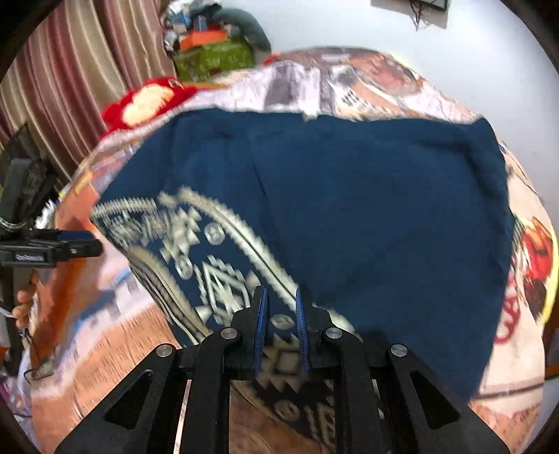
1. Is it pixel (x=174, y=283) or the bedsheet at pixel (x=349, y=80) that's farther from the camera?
bedsheet at pixel (x=349, y=80)
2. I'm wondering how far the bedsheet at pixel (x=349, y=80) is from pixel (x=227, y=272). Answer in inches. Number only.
17.3
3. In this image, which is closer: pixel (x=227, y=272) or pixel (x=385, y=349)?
pixel (x=385, y=349)
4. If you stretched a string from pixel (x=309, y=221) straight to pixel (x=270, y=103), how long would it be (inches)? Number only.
12.9
